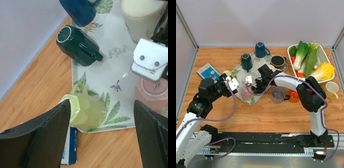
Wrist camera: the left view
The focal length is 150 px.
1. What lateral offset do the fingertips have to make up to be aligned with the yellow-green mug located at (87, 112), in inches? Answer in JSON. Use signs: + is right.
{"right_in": -1.3}
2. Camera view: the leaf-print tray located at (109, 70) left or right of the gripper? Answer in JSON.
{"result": "right"}
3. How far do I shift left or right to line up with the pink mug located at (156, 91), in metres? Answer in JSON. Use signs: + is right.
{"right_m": 0.090}
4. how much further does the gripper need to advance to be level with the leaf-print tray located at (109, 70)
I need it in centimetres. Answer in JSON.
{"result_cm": 22.2}
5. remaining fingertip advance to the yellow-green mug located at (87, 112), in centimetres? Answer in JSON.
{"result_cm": 7.8}
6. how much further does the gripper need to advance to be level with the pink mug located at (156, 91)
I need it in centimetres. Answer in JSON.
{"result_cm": 7.1}
